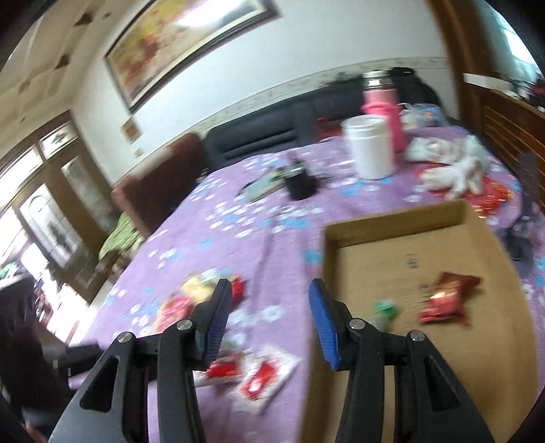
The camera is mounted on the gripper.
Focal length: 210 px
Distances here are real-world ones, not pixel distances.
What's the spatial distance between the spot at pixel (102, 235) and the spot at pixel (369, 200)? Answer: About 3.52 m
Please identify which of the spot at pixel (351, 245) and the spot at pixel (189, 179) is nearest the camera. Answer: The spot at pixel (351, 245)
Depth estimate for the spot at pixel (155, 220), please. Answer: About 1.37 m
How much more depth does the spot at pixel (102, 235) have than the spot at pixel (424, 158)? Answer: About 2.16 m
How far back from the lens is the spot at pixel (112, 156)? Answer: About 2.31 m
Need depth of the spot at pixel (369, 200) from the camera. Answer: About 0.31 m
